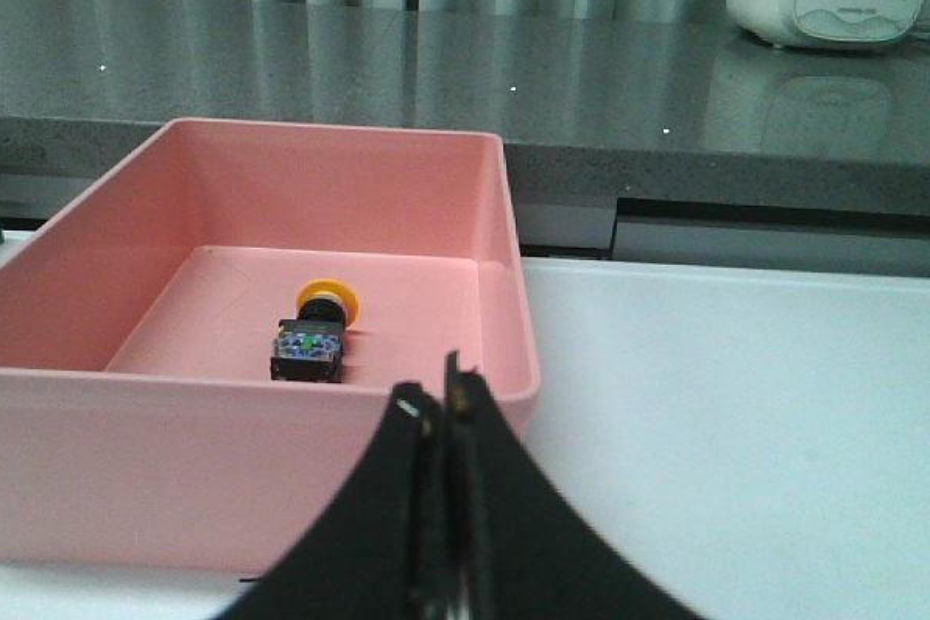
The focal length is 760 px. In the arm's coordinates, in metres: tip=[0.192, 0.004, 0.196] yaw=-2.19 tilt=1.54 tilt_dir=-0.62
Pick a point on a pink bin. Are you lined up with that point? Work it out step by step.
Pink bin: pixel (114, 426)
Going straight down, the gripper lands: below the picture
Error right in the picture ~ -0.120 m
Error up in the picture ~ 0.141 m
Picture right, in the arm's axes = (cos(yaw), sin(yaw)) = (cos(-2.19), sin(-2.19)) = (-0.580, -0.814)
Picture up, in the arm's axes = (-sin(yaw), cos(yaw)) = (0.814, -0.580)
Move = error right * picture right + error up * picture up = -0.120 * (-0.580, -0.814) + 0.141 * (0.814, -0.580) = (0.184, 0.016) m
Target = tip + move = (0.192, 0.004) + (0.184, 0.016) = (0.376, 0.020) m
Length of the move = sqrt(0.184**2 + 0.016**2) = 0.185 m
Lined up (within 0.02 m)? 0.185 >= 0.02, so no
